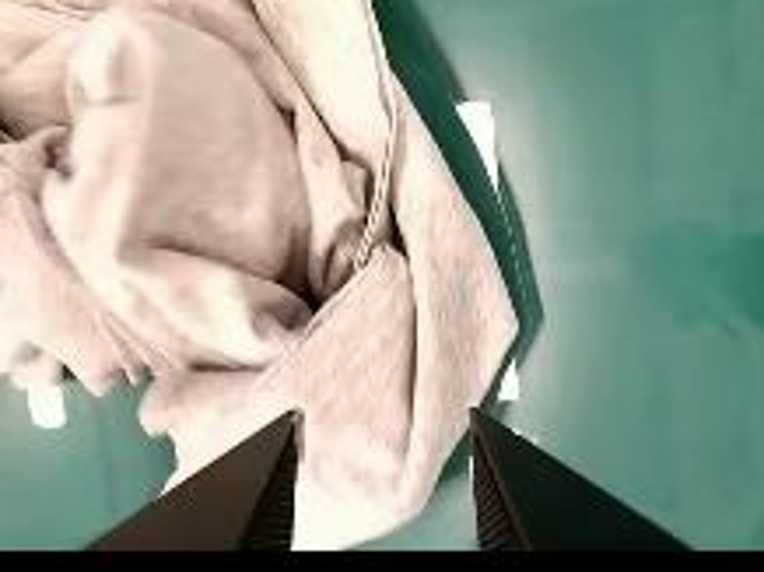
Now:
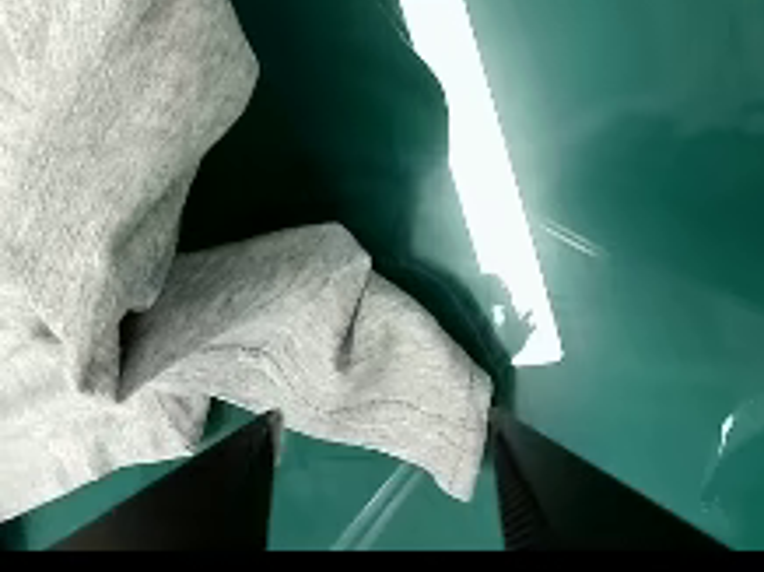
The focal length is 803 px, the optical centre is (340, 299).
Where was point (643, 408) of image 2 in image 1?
out of view
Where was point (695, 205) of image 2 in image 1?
out of view
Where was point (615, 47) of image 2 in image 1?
out of view
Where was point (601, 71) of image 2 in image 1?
out of view
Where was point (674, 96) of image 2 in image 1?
out of view
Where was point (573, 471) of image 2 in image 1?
on the gripper
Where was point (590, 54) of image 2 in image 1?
out of view
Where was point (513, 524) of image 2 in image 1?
on the gripper
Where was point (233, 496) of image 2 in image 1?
on the gripper
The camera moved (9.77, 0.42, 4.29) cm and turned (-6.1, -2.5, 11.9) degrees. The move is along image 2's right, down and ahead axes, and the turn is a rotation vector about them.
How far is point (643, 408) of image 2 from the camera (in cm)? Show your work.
Same point in image 1: out of view, so can't triangulate
Depth ≈ 23.8 cm
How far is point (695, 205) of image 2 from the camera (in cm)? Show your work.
Same point in image 1: out of view, so can't triangulate
Depth ≈ 20.9 cm
